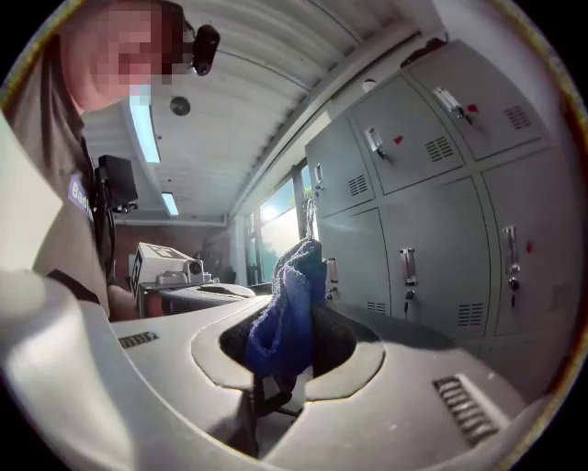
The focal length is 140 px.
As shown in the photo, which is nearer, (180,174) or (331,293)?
(331,293)

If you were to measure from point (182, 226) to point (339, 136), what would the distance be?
419.4 centimetres

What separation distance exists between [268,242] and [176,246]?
257.1 centimetres

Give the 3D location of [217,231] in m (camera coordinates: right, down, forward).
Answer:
(-2.194, -0.030, 3.753)

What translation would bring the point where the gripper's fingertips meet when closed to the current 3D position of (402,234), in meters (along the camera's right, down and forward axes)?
(0.329, -0.048, 0.238)

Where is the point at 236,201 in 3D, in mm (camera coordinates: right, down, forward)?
(-1388, -754, 3257)

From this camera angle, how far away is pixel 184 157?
1.60 meters

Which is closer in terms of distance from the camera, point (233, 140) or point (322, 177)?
point (322, 177)

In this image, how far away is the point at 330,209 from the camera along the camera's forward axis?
576 mm

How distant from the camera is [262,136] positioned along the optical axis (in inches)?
65.01

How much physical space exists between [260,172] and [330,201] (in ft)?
6.40

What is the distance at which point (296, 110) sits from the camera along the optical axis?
50.85 inches

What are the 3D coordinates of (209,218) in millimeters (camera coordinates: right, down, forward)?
(-2392, -402, 3662)

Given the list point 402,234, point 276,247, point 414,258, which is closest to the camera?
point 414,258

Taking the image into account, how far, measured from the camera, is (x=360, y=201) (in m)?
0.46

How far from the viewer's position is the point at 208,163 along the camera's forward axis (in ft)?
6.18

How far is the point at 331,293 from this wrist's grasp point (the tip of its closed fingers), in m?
0.53

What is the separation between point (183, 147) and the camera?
143.2 centimetres

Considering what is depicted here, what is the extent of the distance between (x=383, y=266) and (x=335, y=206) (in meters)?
0.29

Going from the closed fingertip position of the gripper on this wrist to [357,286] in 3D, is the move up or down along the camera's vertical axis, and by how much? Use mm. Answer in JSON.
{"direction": "down", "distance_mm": 144}

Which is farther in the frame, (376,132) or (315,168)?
(315,168)

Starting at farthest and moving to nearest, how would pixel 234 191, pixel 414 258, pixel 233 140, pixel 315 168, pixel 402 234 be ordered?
1. pixel 234 191
2. pixel 233 140
3. pixel 315 168
4. pixel 402 234
5. pixel 414 258

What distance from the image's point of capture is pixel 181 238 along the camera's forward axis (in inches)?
123.84

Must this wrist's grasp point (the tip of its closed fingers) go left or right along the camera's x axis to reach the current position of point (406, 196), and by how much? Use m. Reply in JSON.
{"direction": "right", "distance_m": 0.340}

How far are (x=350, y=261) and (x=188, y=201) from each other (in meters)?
3.60

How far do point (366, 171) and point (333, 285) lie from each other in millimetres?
462

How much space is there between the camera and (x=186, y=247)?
319.1 centimetres
